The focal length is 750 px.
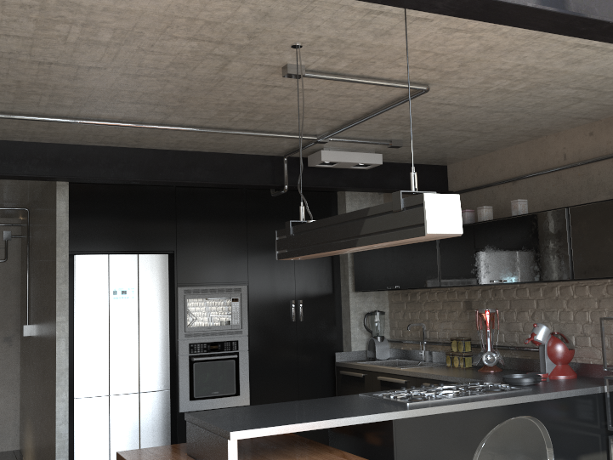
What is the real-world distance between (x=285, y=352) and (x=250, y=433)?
321cm

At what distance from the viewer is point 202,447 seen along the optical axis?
3.52 metres

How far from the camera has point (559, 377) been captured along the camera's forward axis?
4.47m

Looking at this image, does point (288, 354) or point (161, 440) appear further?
point (288, 354)

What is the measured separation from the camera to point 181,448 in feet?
12.8

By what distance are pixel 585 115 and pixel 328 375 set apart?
3.29m

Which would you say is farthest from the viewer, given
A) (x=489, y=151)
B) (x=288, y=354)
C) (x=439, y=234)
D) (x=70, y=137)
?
(x=288, y=354)

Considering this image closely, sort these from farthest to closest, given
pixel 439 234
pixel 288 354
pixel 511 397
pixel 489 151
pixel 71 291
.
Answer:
pixel 288 354 > pixel 71 291 > pixel 489 151 > pixel 511 397 > pixel 439 234

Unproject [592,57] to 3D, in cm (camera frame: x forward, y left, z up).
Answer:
(325, -126, 76)

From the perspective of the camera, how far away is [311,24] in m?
2.78

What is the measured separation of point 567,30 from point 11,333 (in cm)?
744

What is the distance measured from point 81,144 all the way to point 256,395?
2.64 metres

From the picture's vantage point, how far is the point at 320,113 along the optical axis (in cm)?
413

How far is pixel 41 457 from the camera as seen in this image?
20.7ft

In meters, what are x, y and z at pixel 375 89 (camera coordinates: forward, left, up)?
(3.68, -0.34, 0.69)

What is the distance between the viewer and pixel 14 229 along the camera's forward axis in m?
8.42

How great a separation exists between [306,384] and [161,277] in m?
1.55

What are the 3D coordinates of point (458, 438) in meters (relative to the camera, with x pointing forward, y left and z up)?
(3.65, -0.74, -1.02)

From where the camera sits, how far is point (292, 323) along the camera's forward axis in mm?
6477

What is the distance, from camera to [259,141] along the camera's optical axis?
4813mm

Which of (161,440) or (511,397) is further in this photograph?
(161,440)

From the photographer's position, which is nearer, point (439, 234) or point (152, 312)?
point (439, 234)

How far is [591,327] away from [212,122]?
259cm
